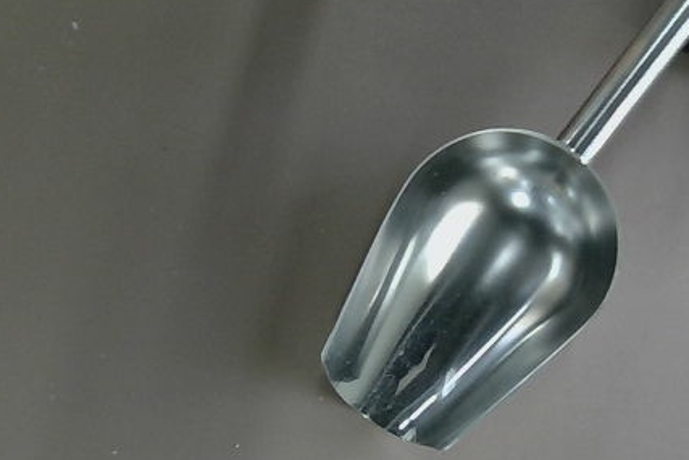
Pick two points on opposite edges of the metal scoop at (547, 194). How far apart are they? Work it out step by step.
True span ≈ 20.9 cm
Edge pixels: (353, 407), (682, 46)
Span in the image = √((682 - 353)² + (407 - 46)²) = 488 px
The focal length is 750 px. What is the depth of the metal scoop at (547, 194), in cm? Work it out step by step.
Distance = focal length · true span / span in the image = 750 · 20.9 / 488 = 32.1 cm
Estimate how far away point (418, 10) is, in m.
0.345
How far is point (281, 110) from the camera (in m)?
0.340
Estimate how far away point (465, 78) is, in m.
0.348
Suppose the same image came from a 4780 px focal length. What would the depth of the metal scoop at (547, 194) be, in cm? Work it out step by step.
Distance = focal length · true span / span in the image = 4780 · 20.9 / 488 = 204.7 cm
